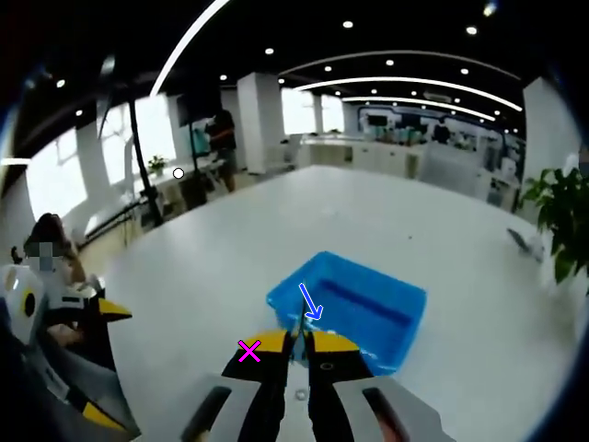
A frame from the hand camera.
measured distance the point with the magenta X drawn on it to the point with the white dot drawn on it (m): 2.3
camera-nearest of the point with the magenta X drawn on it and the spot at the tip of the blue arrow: point with the magenta X drawn on it
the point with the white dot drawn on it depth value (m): 1.8
